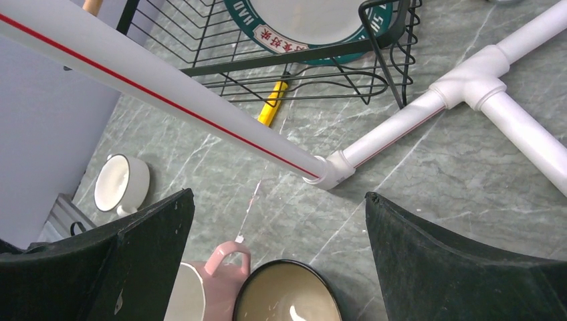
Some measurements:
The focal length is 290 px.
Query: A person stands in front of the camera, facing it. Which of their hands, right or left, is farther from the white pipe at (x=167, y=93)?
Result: Left.
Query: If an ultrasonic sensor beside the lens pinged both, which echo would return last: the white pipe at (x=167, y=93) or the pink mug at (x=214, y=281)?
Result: The pink mug.
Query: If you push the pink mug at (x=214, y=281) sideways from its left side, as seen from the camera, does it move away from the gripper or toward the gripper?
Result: Toward the gripper.
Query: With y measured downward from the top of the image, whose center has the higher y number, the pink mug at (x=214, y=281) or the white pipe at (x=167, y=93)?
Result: The pink mug.
